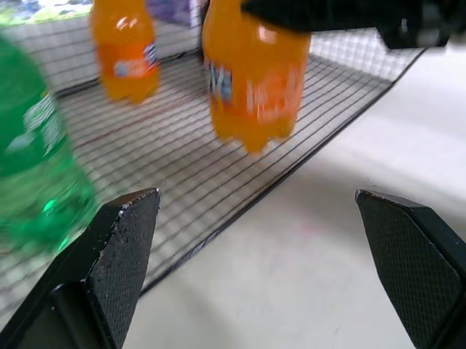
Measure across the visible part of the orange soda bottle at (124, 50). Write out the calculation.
Actual span ≈ 5.7 cm
Endpoints: (96, 53), (155, 47)
Apparent span = √((155 − 96)² + (53 − 47)²) = 59 px
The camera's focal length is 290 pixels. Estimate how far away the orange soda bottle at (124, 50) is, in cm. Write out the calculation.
Depth = focal length × actual span / apparent span = 290 × 5.7 / 59 = 28.0 cm
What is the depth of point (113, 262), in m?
0.07
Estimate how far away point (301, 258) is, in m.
0.18
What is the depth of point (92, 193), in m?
0.19
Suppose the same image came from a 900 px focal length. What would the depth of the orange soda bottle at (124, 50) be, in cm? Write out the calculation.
Depth = focal length × actual span / apparent span = 900 × 5.7 / 59 = 86.9 cm
